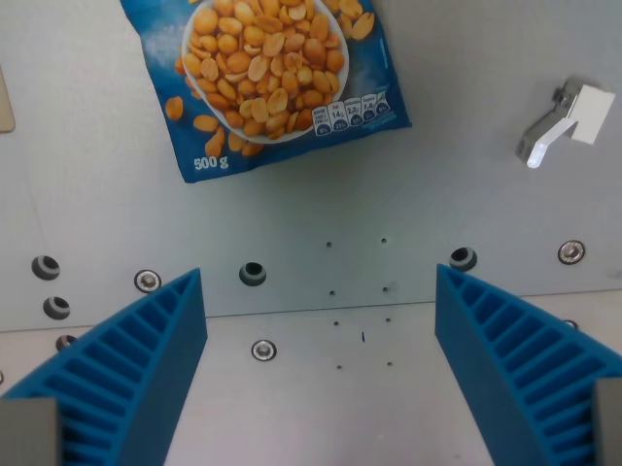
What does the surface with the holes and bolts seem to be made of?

It looks like it is made of smooth, greyish metal.

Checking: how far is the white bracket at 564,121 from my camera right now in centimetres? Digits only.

30.3

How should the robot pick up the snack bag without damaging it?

It should grip the bag gently, without squeezing hard, so the packaging doesn't tear or burst.

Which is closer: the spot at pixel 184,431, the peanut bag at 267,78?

peanut bag at 267,78

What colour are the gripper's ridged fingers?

The ridged fingers are blue.

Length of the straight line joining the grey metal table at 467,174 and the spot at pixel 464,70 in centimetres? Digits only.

5.7

